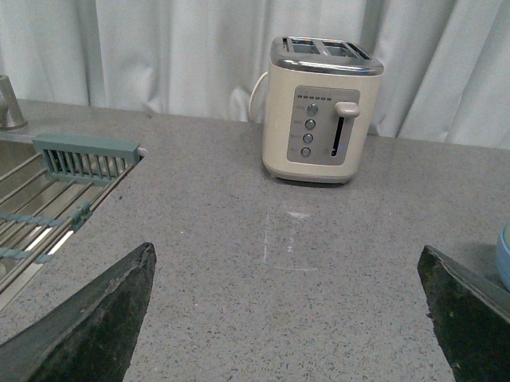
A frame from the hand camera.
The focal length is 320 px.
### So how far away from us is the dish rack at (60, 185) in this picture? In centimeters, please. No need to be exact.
63 cm.

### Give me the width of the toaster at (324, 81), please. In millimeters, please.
146 mm.

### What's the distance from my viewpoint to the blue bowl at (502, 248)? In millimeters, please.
329 mm.

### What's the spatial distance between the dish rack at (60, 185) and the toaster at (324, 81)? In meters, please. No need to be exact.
0.54 m.

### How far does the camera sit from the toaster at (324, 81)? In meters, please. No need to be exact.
0.40 m.

